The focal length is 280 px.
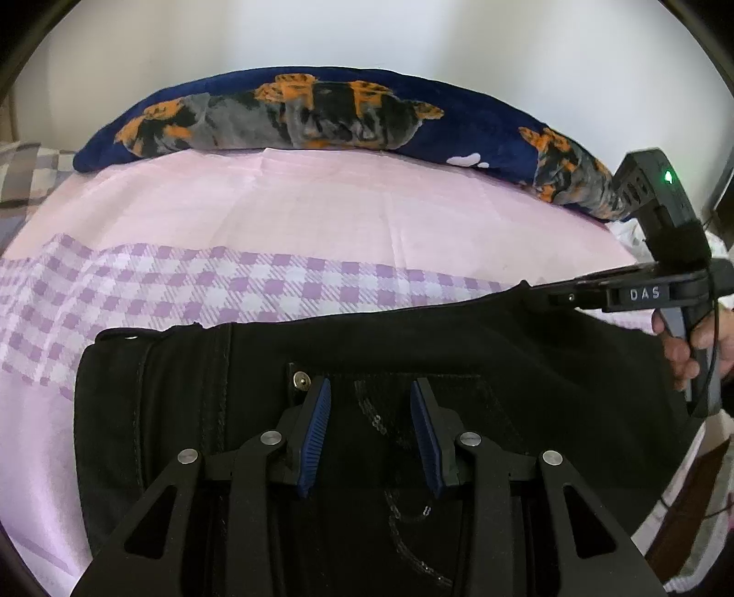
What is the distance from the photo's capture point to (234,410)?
0.103 metres

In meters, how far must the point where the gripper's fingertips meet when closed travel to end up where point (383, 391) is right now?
0.009

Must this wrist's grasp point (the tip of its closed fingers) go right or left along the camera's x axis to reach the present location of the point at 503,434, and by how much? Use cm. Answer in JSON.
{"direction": "right", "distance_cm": 7.1}

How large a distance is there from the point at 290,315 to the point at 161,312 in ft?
0.292

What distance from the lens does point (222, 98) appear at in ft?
0.783

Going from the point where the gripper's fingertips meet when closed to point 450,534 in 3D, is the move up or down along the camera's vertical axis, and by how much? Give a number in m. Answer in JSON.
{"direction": "down", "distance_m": 0.066}

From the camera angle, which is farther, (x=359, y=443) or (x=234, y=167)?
(x=234, y=167)

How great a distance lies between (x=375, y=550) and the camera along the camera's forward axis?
0.279 feet

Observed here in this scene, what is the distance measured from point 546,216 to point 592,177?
17.3 centimetres

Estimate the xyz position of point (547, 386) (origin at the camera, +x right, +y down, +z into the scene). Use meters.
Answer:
(0.116, 0.049, 0.150)

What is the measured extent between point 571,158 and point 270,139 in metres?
0.483

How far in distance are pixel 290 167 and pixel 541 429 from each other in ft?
1.081

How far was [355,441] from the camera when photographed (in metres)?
0.112

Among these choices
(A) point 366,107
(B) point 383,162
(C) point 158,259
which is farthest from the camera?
(B) point 383,162

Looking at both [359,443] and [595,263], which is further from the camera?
[595,263]

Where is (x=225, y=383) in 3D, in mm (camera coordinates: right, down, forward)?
(-61, 31, 107)

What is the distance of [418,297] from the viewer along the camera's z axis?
20.2 cm

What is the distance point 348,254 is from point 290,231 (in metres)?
0.052

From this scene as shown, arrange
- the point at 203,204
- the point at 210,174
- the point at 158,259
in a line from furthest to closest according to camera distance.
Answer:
the point at 210,174 > the point at 203,204 > the point at 158,259

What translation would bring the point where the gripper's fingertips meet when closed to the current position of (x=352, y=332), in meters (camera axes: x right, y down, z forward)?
(-0.008, -0.023, 0.015)

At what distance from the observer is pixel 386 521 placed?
0.310ft

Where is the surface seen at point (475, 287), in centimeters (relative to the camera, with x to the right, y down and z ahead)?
(9.0, -2.0, 22.4)

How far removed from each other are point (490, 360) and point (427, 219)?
0.166 meters

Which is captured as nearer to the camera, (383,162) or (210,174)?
(210,174)

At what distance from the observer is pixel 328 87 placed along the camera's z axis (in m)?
0.262

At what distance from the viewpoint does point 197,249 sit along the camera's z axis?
184 mm

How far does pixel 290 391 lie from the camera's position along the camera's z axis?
0.378 feet
